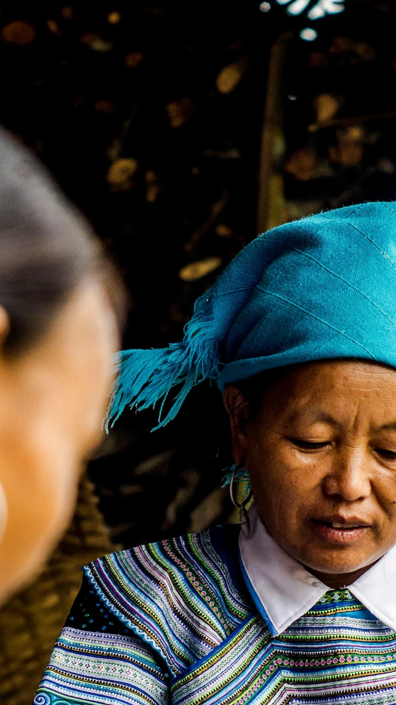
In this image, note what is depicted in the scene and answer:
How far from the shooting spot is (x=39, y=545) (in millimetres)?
922

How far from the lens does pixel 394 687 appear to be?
190cm

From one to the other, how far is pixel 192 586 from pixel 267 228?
2.23 m

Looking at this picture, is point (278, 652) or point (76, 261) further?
point (278, 652)

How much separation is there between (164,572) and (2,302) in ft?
3.93

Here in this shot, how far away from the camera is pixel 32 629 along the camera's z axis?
3647 mm

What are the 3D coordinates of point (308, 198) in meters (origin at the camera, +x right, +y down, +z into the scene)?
(0.37, -0.52, 4.16)

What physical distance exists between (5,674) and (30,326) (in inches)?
116

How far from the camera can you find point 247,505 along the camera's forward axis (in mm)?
2131

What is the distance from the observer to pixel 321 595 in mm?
1959

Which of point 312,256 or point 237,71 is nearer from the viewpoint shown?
point 312,256

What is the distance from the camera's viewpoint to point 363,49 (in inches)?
162

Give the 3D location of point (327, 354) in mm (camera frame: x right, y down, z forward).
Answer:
(196, 4, 1841)

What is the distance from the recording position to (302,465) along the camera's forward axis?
1885 mm

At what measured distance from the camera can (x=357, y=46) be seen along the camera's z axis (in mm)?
4096

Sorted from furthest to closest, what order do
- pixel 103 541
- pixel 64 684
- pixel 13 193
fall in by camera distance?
pixel 103 541, pixel 64 684, pixel 13 193

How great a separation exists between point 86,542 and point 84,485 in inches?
7.6

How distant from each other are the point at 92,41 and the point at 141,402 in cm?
246

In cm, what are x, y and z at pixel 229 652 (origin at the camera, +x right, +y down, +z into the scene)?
(5, 48, 192)

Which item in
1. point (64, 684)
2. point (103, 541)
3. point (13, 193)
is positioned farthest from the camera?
point (103, 541)

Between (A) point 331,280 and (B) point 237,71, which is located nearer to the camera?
(A) point 331,280

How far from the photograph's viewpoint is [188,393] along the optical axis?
2.16 meters

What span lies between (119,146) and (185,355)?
230cm
